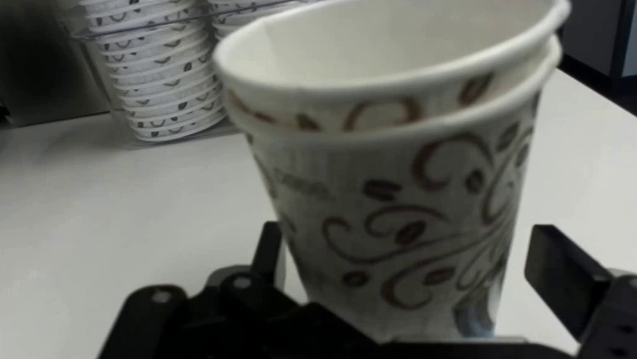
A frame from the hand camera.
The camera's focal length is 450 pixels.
Q1. Tell me the distance between the camera and the spot at 609,103. Use cm.
A1. Around 32.8 cm.

Q2. does the spot at 81,157 sit further than 100 cm away from the lens
(yes/no)
A2. No.

Q3. Would you say the spot at 592,47 lies more than 400 cm from where the camera is? (yes/no)
A3. No.

Q4. Which is further off, the spot at 155,196 or the spot at 415,212?
A4. The spot at 155,196.

Q5. Work out which of the spot at 605,260 and the spot at 63,87 is closer to the camera.
A5. The spot at 605,260.

